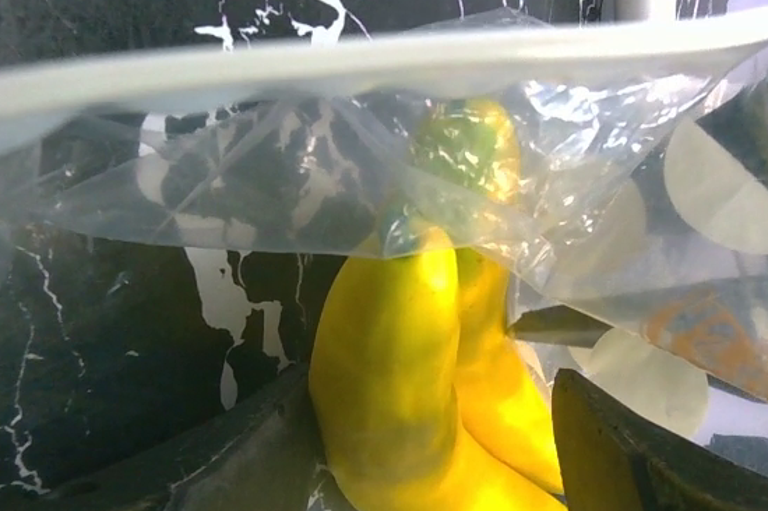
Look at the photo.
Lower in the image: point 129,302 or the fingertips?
the fingertips
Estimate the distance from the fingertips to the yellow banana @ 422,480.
0.024 metres
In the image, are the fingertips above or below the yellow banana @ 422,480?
above
